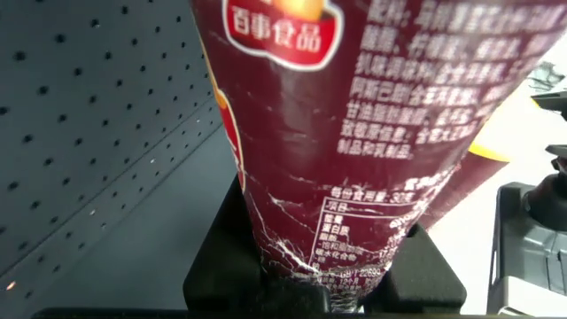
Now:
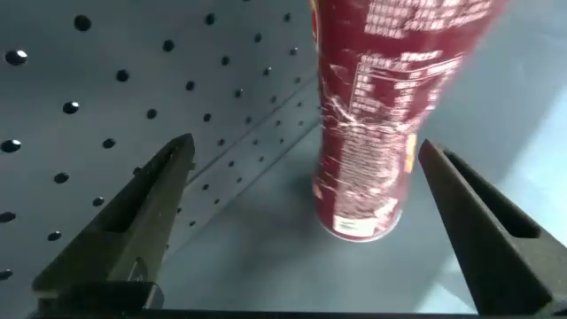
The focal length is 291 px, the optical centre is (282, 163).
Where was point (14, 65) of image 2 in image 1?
out of view
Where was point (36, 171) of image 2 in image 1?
out of view
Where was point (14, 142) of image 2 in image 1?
out of view
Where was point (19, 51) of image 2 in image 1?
out of view
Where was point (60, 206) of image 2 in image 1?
out of view
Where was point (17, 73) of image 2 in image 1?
out of view
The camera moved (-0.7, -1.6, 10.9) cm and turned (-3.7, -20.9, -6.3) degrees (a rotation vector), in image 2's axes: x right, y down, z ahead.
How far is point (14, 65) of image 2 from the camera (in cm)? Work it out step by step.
In image 1: out of view, so can't triangulate
Estimated depth: about 10.0 cm
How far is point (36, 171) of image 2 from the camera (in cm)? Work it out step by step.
In image 1: out of view, so can't triangulate
Estimated depth: about 12.4 cm
